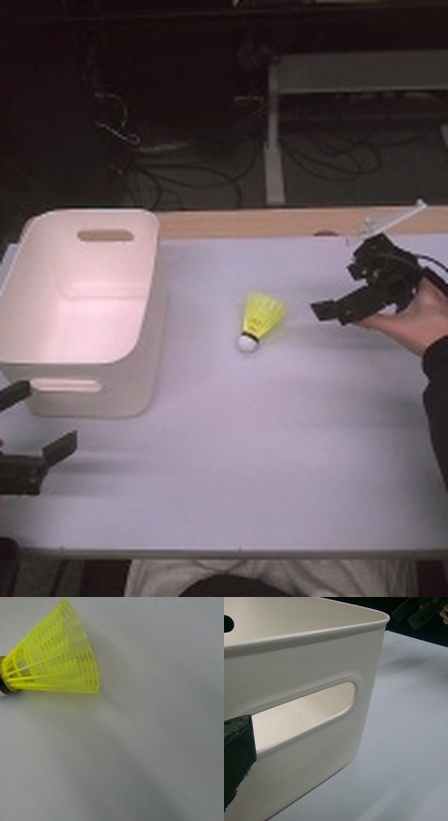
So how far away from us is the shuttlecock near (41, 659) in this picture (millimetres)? 175 mm.
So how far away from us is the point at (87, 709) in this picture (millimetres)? 208 mm.
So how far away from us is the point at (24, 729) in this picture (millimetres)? 201 mm.
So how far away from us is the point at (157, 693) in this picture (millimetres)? 212 mm.
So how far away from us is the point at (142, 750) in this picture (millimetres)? 194 mm.
